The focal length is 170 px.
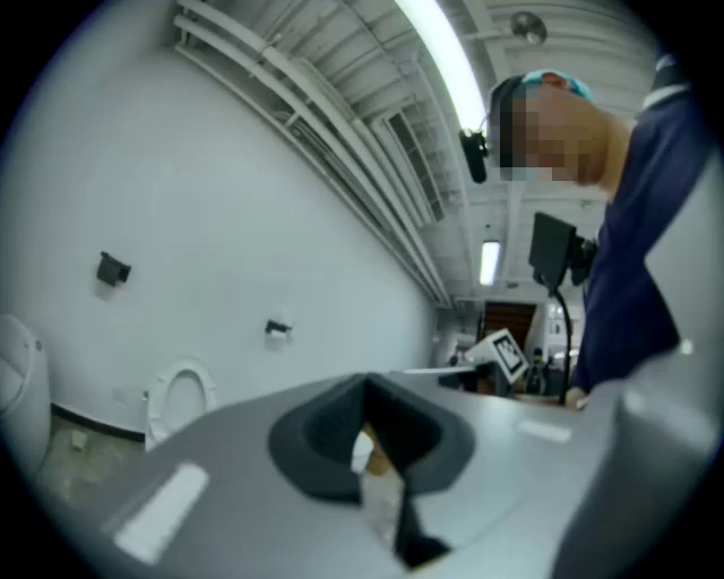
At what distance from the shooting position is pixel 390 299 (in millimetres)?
2492

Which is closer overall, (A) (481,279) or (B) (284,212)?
(B) (284,212)

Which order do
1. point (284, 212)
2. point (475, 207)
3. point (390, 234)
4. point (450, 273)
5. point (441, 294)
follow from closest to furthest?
point (284, 212) < point (475, 207) < point (390, 234) < point (450, 273) < point (441, 294)

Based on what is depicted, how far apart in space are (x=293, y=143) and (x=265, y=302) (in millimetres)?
1328

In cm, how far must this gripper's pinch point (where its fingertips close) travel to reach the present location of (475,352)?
18.1

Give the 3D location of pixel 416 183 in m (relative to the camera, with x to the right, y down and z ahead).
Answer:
(0.502, -0.985, 1.392)

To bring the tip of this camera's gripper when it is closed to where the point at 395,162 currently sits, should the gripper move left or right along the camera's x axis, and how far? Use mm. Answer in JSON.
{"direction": "right", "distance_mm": 280}

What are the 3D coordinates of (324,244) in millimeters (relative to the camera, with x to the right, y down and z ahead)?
(-354, -416, 1521)

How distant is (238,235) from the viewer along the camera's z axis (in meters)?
0.949

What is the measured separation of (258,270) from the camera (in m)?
1.077

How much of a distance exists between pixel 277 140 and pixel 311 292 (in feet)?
4.383

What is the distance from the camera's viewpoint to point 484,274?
2.198 metres

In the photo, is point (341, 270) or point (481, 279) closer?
point (341, 270)

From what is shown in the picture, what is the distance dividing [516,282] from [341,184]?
3.025 m

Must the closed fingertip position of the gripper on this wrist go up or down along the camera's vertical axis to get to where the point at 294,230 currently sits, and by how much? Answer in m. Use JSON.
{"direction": "up", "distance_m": 0.536}

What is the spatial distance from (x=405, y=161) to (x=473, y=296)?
3.325 meters

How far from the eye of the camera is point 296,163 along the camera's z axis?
122.7 centimetres

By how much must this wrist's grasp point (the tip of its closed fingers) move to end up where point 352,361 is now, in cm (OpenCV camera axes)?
(-12.5, 77.0, 176.3)

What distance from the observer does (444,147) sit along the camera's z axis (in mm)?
1194

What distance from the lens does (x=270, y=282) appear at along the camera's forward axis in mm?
1151

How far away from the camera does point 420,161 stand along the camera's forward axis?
49.17 inches

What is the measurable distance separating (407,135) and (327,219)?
1.024 meters

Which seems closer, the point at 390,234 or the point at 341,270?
the point at 341,270

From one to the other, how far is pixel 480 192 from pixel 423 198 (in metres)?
0.704

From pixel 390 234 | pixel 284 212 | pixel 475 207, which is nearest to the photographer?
pixel 284 212

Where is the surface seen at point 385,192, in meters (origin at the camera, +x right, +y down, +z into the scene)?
(0.214, -0.922, 1.481)

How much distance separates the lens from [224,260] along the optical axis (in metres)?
0.896
